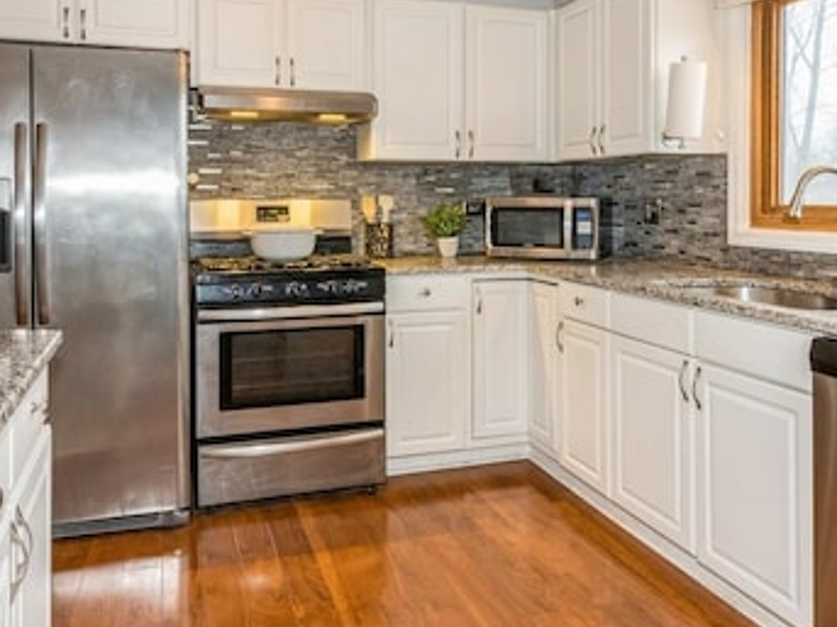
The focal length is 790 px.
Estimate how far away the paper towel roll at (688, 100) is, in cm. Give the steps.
Opposite edges: (689, 56), (683, 143)
Actual span ≈ 33.2 cm
Apparent span = √((689 − 683)² + (143 − 56)²) = 87 px
Depth = focal length × actual span / apparent span = 790 × 33.2 / 87 = 301.5 cm
